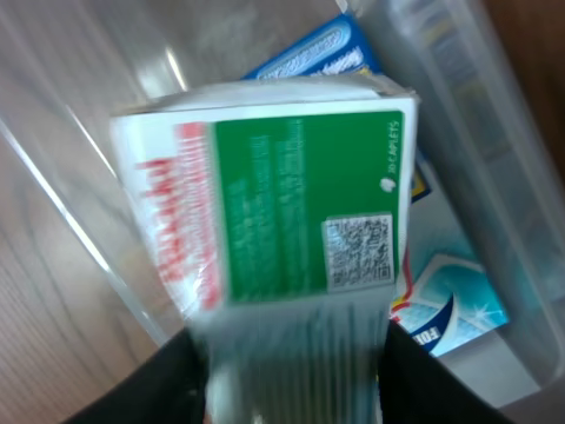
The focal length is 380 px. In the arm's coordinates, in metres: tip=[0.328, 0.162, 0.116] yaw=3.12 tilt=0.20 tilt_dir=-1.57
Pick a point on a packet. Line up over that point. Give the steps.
Packet: pixel (266, 164)
Where the gripper would land: (292, 350)
Error right in the picture ~ -0.004 m
Error up in the picture ~ 0.049 m
Picture right, in the arm's axes = (cos(yaw), sin(yaw)) = (cos(3.12), sin(3.12)) = (-1.000, 0.022)
Picture up, in the arm's axes = (-sin(yaw), cos(yaw)) = (-0.022, -1.000)
Move = error right * picture right + error up * picture up = -0.004 * (-1.000, 0.022) + 0.049 * (-0.022, -1.000) = (0.003, -0.049) m
Goal = tip + move = (0.328, 0.162) + (0.003, -0.049) = (0.331, 0.113) m
Distance to move = sqrt(0.003**2 + (-0.049)**2) = 0.049 m
Lined up to begin with (within 0.02 m)? 0.049 >= 0.02, so no
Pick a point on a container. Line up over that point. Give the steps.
Container: pixel (54, 60)
Where the gripper would land: (292, 350)
Error right in the picture ~ -0.129 m
Error up in the picture ~ 0.087 m
Picture right, in the arm's axes = (cos(yaw), sin(yaw)) = (cos(3.12), sin(3.12)) = (-1.000, 0.022)
Picture up, in the arm's axes = (-sin(yaw), cos(yaw)) = (-0.022, -1.000)
Move = error right * picture right + error up * picture up = -0.129 * (-1.000, 0.022) + 0.087 * (-0.022, -1.000) = (0.127, -0.090) m
Goal = tip + move = (0.328, 0.162) + (0.127, -0.090) = (0.455, 0.072) m
Distance to move = sqrt(0.127**2 + (-0.090)**2) = 0.156 m
Lined up to begin with (within 0.02 m)? 0.156 >= 0.02, so no
